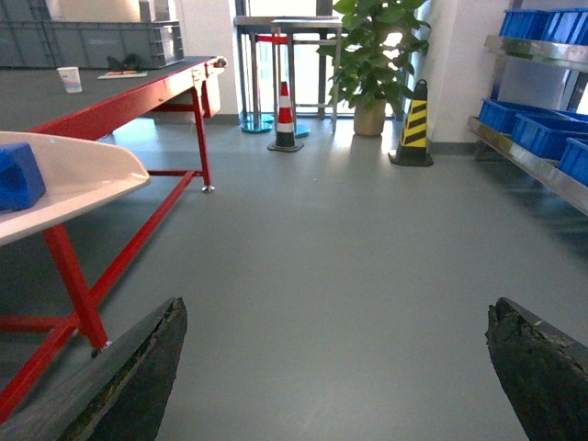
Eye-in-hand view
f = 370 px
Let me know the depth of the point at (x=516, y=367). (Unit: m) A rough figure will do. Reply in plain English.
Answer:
In this image, the depth of the point at (x=516, y=367) is roughly 0.08 meters.
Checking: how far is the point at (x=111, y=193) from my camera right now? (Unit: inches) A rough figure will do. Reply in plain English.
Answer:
The range from the camera to the point at (x=111, y=193) is 12 inches.
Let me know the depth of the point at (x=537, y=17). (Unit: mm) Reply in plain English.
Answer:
Along the camera's viewing axis, the point at (x=537, y=17) is 2013 millimeters out.
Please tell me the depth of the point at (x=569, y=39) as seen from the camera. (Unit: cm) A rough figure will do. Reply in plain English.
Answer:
The point at (x=569, y=39) sits 176 centimeters from the camera.
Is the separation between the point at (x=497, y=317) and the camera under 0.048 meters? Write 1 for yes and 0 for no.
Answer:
0
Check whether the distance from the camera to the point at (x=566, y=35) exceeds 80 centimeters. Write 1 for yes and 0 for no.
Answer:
1
